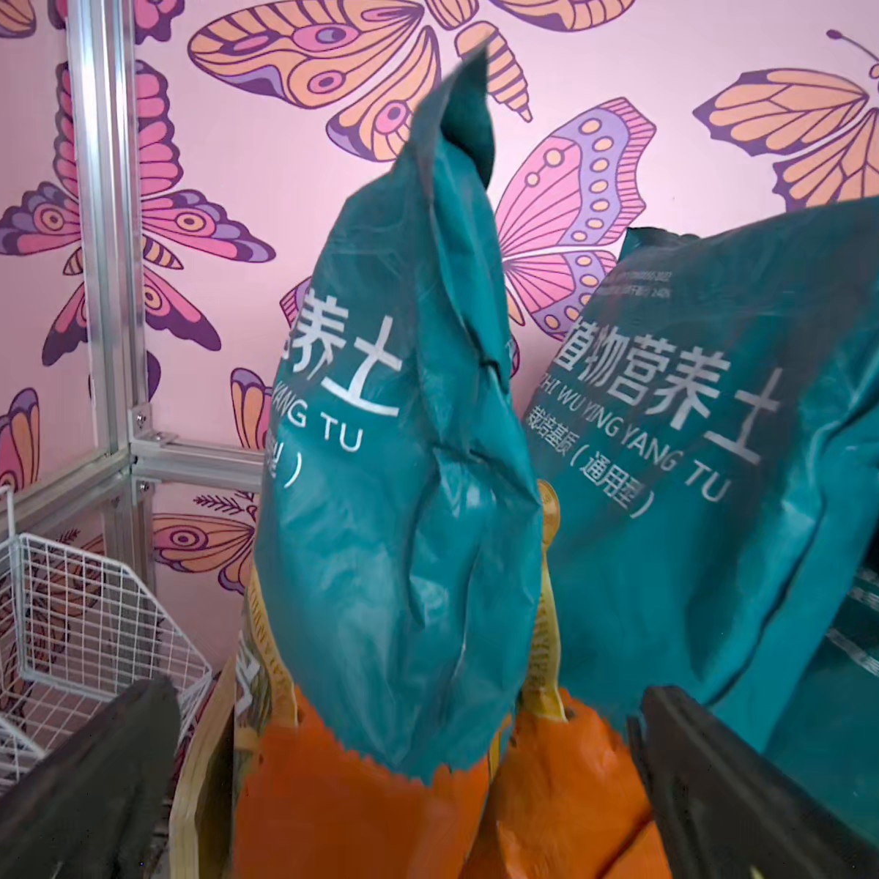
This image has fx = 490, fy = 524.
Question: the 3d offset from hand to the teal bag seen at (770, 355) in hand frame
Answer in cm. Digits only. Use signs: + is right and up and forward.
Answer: 11.4, 3.8, 8.6

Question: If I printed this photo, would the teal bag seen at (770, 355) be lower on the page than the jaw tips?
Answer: no

